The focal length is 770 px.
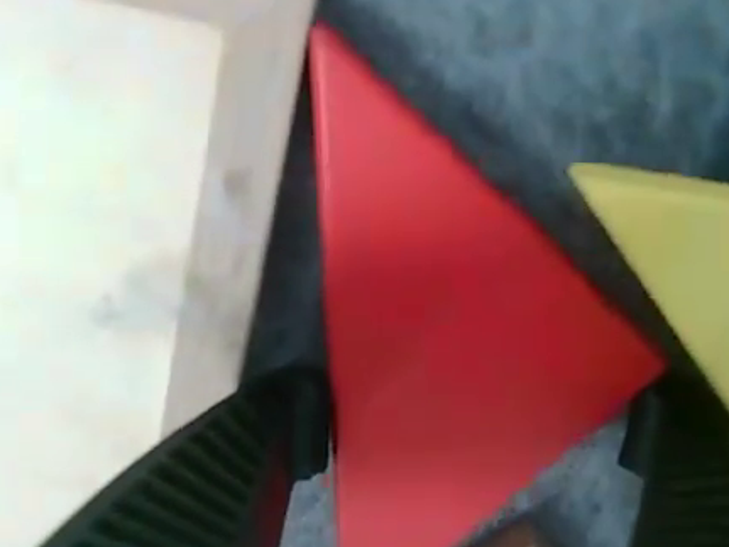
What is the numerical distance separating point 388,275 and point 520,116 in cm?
2.8

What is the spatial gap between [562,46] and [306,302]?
50mm

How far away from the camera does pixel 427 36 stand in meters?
0.10

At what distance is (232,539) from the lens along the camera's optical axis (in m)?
0.09

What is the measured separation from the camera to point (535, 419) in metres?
0.11

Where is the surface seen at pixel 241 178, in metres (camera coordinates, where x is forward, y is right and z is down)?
(0.097, -0.016, -0.012)

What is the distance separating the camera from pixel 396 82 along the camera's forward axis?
10.0 cm

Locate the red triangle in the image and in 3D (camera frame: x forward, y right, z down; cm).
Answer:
(438,348), at (10.9, 1.0, 1.0)

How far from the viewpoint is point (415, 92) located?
100mm

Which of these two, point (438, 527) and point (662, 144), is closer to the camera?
point (662, 144)

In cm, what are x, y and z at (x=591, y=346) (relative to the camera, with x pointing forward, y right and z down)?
(10.8, 3.2, 1.0)

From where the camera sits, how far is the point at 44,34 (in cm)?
9.5

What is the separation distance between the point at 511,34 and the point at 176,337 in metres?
0.06

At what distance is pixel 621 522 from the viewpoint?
13.0cm

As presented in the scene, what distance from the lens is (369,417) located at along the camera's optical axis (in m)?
0.11

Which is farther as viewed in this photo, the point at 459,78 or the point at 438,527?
the point at 438,527
